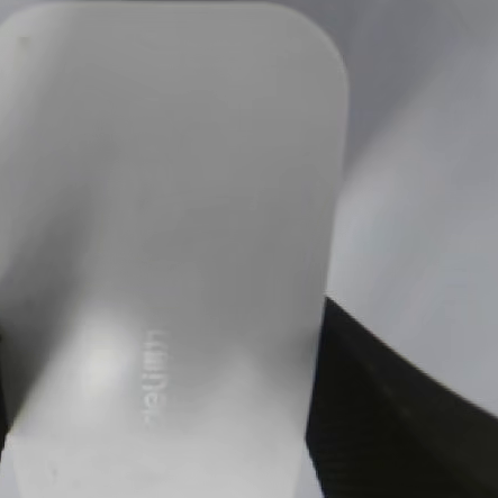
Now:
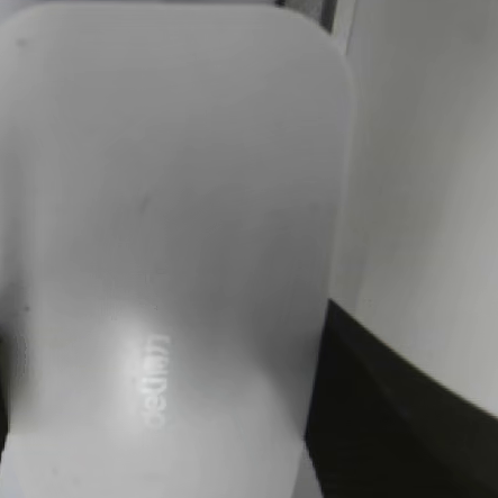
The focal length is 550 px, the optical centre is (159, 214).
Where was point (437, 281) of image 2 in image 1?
out of view
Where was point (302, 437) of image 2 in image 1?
on the gripper
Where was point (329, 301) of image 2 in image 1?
on the gripper
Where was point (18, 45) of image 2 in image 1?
moved
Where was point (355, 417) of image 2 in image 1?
on the gripper
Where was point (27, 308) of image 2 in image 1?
moved
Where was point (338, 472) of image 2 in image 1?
on the gripper
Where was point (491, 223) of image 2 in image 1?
out of view
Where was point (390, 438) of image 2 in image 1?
on the gripper
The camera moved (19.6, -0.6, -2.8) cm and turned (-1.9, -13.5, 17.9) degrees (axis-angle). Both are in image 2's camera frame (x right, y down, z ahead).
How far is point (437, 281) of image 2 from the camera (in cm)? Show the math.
In image 1: out of view, so can't triangulate
Estimated depth ≈ 18.7 cm
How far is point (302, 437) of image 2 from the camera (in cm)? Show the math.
In image 1: it moves with the camera, so can't triangulate
Estimated depth ≈ 11.6 cm
